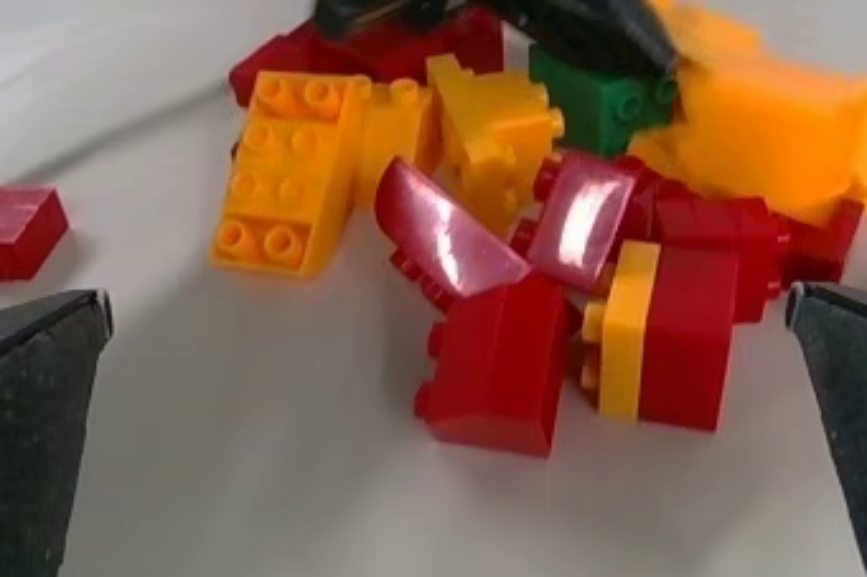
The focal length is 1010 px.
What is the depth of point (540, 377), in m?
0.222
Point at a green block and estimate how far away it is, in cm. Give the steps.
Pixel: (606, 95)
Edge pixels: (547, 95), (663, 124)
Span in pixels = sqrt((663 - 547)**2 + (124 - 95)**2) = 120 px
Physical span ~ 3.5 cm
Distance = focal length * physical span / span in pixels = 1010 * 3.5 / 120 = 29.5 cm
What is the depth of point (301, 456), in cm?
24.2
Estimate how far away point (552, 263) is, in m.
0.238
